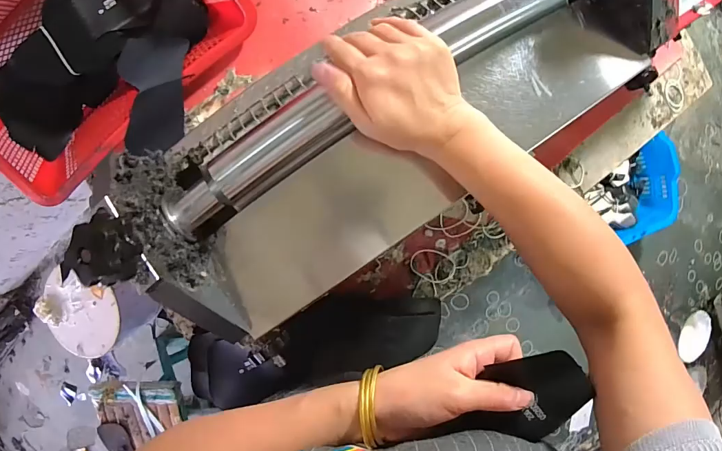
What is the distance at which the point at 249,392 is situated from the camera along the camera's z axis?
52.6 cm

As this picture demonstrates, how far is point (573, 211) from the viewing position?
0.279m

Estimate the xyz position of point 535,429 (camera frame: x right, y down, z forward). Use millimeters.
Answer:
(128, 148, 264)

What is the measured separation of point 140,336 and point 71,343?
341 millimetres

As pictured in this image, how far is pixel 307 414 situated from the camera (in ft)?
0.861

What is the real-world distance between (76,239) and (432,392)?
0.235 meters

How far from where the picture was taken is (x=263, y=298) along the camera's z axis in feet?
1.868

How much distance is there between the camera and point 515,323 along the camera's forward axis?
4.344ft

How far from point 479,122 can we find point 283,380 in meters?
0.414

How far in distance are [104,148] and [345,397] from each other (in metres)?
0.437

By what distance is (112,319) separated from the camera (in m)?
0.934

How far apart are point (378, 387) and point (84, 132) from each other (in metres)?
0.549

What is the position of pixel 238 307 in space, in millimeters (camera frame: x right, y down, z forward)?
(-108, 71, 357)

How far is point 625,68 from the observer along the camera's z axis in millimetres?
364

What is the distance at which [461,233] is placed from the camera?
557mm

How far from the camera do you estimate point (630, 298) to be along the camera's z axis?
9.86 inches

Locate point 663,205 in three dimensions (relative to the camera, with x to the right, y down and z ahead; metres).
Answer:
(0.995, -0.079, 1.137)
